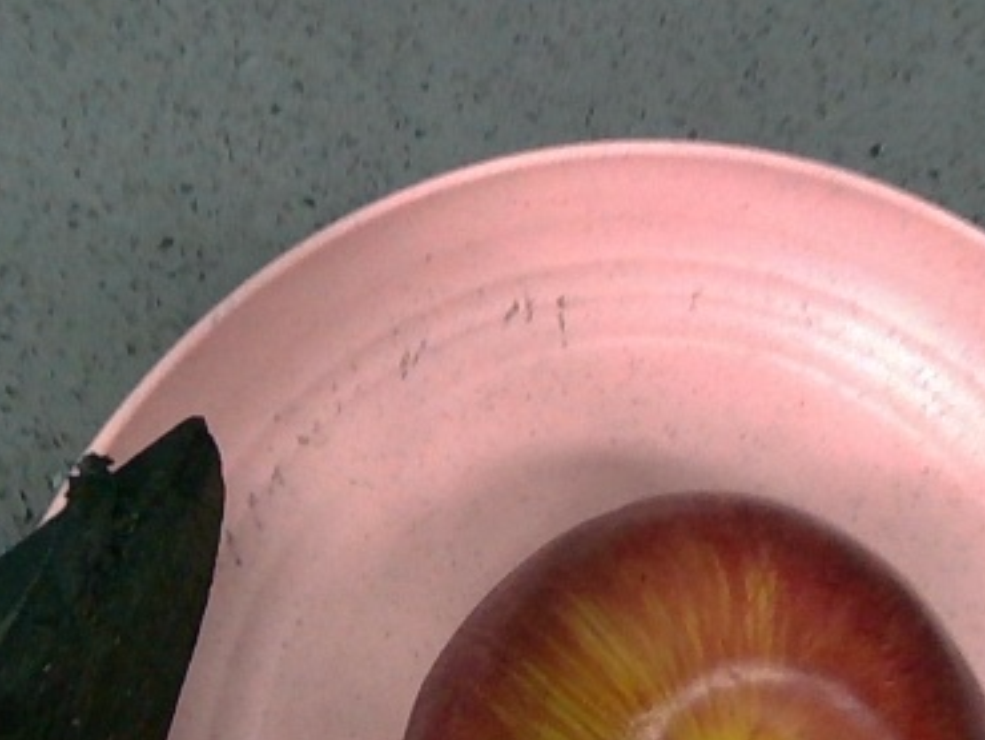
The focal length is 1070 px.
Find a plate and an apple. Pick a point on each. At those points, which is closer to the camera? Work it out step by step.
Plate: at (613, 294), depth ≈ 20.6 cm
Apple: at (704, 722), depth ≈ 11.6 cm
Compare the depths: 11.6 < 20.6
Answer: apple
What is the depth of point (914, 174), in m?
0.244
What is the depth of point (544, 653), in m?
0.122
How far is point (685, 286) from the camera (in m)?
0.208
